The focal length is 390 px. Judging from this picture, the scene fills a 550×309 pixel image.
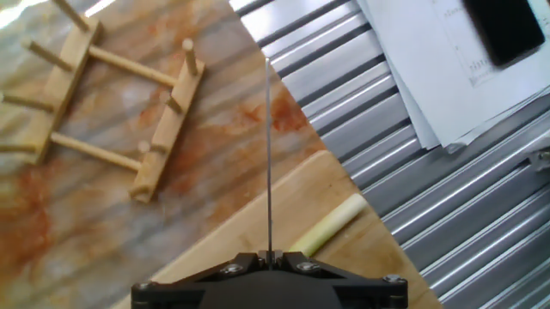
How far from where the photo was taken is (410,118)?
0.45 meters

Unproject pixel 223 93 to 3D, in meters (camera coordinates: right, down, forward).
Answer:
(-0.058, -0.063, 0.421)

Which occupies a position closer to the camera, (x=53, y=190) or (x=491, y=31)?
(x=53, y=190)

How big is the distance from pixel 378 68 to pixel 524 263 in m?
0.30

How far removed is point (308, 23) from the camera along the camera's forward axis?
1.440ft

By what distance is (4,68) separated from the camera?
385 mm

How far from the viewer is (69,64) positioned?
0.38 metres

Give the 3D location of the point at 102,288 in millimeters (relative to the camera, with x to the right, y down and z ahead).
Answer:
(-178, 141, 398)

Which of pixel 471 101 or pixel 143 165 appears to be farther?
pixel 471 101

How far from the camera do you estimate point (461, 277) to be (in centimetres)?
46.2

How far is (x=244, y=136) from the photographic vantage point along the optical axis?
0.42 m

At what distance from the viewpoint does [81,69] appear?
0.39m

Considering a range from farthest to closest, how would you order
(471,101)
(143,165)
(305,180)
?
(471,101) → (305,180) → (143,165)

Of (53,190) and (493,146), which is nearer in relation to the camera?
(53,190)

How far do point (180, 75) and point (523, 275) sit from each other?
46.7 cm

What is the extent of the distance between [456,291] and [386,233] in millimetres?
123

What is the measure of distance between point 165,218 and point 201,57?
0.18m

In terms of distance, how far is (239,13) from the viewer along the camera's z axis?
0.43 metres

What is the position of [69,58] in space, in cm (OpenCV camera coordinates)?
(-20.5, -9.0, 38.3)

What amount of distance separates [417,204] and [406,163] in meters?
0.05

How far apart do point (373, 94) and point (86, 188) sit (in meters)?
0.33

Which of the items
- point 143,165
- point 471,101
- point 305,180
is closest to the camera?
point 143,165

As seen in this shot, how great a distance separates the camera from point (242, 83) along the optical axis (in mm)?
424
